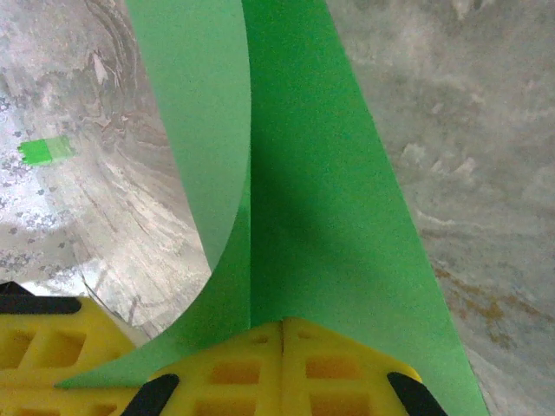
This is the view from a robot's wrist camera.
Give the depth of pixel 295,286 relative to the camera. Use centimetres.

approximately 9.7cm

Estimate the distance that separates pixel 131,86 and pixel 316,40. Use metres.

approximately 0.140m

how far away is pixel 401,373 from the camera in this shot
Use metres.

approximately 0.063m

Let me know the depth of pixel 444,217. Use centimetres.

approximately 7.7cm

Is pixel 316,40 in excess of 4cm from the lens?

yes

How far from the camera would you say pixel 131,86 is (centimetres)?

approximately 18.6cm

